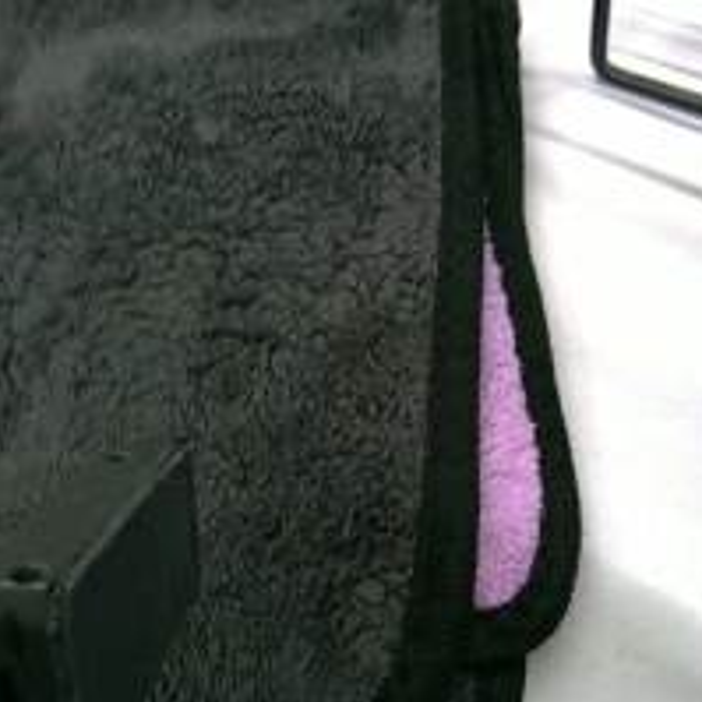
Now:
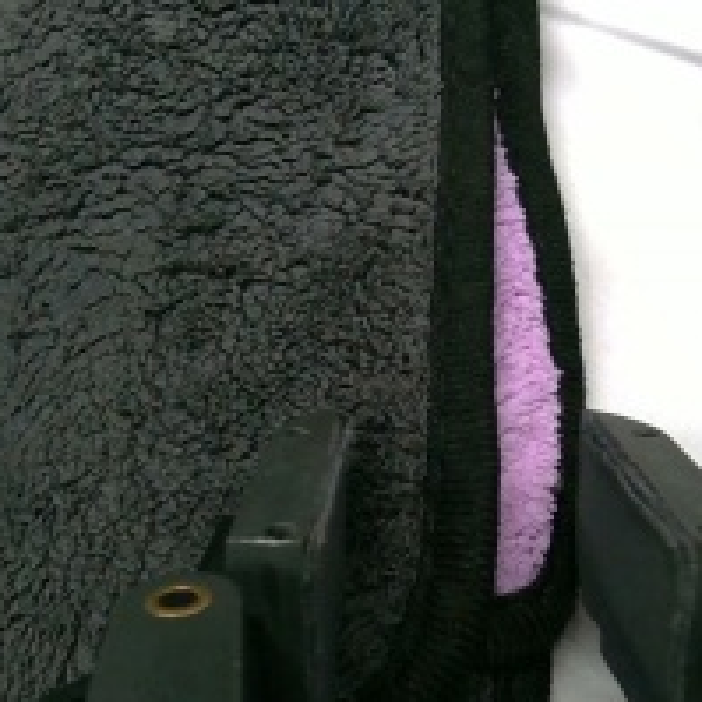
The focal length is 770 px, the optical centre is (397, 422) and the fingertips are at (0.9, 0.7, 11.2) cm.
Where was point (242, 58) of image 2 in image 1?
[275, 160]
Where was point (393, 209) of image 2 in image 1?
[399, 293]
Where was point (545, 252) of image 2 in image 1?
[523, 328]
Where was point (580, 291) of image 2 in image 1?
[556, 360]
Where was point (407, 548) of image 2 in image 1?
[402, 571]
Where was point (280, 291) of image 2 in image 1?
[302, 355]
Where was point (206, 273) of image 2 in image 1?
[241, 338]
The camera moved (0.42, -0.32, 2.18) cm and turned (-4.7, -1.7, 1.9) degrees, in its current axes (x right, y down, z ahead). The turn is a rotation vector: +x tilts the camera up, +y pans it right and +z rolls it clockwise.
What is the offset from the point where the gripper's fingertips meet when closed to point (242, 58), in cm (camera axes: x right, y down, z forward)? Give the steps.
In image 1: (275, 160)
Lens distortion: small
With the camera's turn undone = (275, 160) rotated by (4.7, 1.7, -1.9) degrees = (285, 93)
Parallax in x = 285 - 242 = 43 px
Pixels from centre = 285 - 397 = -112 px
Depth = (focal length * move right - pixels from centre * move ahead) / parallax = (770 * 0.42 - (-112) * 2.18) / 43 = (323.4 - (-244.16)) / 43 = 567.56 / 43 = 13.2 cm
Right of the camera = (x - centre x) * depth / focal length = (242 - 397) * 13.2 / 770 = -2.7 cm
Down from the camera = (y - centre y) * depth / focal length = (58 - 422) * 13.2 / 770 = -6.2 cm
From the fingertips = (right, down, depth) - fingertips = (-2.7, -6.2, 13.2) - (0.9, 0.7, 11.2) = (-3.6, -6.9, 2.0) cm
Is that point where the fingertips would close? no
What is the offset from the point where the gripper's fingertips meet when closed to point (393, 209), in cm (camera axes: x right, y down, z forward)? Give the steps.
In image 1: (399, 293)
Lens distortion: small
With the camera's turn undone = (399, 293) rotated by (4.7, 1.7, -1.9) degrees = (417, 227)
Parallax in x = 417 - 393 = 24 px
Pixels from centre = 417 - 397 = 20 px
Depth = (focal length * move right - pixels from centre * move ahead) / parallax = (770 * 0.42 - 20 * 2.18) / 24 = (323.4 - 43.6) / 24 = 279.8 / 24 = 11.7 cm
Right of the camera = (x - centre x) * depth / focal length = (393 - 397) * 11.7 / 770 = -0.1 cm
Down from the camera = (y - centre y) * depth / focal length = (209 - 422) * 11.7 / 770 = -3.2 cm
From the fingertips = (right, down, depth) - fingertips = (-0.1, -3.2, 11.7) - (0.9, 0.7, 11.2) = (-1.0, -3.9, 0.5) cm
Is that point where the fingertips would close? no
